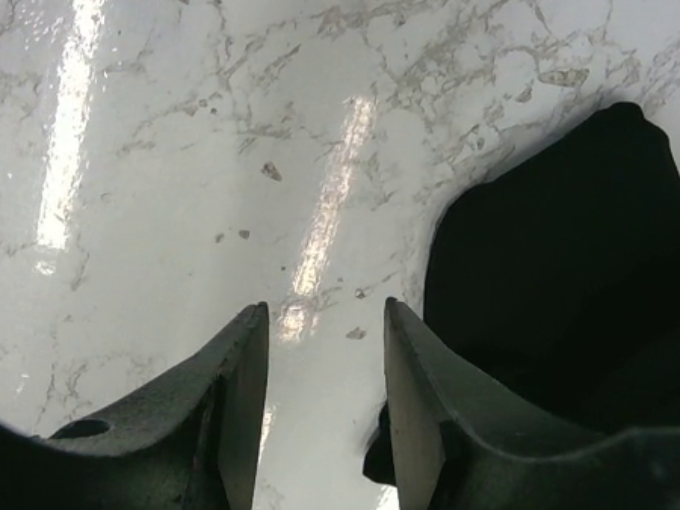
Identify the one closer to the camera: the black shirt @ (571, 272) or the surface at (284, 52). Going with the surface at (284, 52).
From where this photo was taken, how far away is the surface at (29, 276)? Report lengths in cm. It's about 27.2 centimeters away.
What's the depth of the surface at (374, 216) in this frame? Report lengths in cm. The depth is 29.6 centimeters.
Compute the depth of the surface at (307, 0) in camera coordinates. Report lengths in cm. Somewhere near 24.6 centimeters.
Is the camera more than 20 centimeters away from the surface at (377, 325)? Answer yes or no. yes
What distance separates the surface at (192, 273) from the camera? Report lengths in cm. About 28.9 centimeters from the camera.
